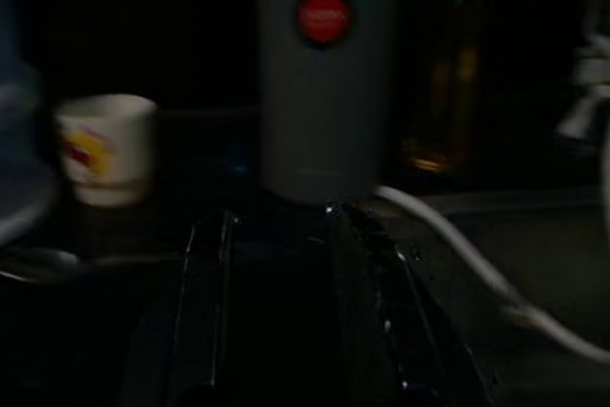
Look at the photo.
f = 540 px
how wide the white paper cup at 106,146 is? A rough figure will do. About 8 cm, judging by the image.
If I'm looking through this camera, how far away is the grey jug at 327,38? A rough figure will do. Roughly 42 cm from the viewpoint.
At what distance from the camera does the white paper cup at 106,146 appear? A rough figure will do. Close to 45 cm.
